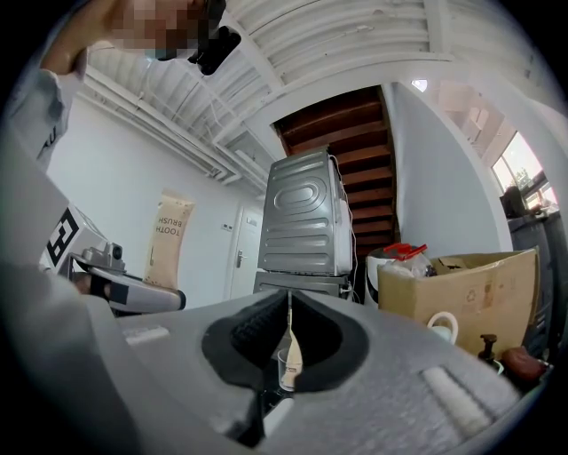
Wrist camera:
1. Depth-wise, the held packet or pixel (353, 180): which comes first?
held packet
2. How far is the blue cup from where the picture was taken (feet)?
No blue cup in view
